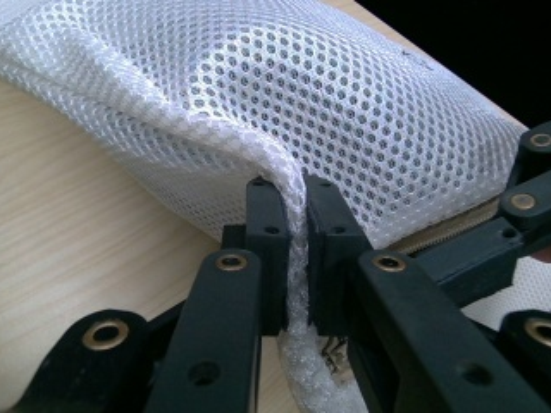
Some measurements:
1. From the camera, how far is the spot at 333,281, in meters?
Roughly 0.084 meters
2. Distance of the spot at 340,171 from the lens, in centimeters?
Roughly 13.2 centimeters
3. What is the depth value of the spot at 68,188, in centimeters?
Roughly 23.9 centimeters
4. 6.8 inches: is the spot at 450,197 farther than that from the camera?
No
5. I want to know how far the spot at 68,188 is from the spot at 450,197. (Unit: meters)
Roughly 0.224 meters
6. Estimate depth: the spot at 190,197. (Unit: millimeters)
Roughly 160 millimeters
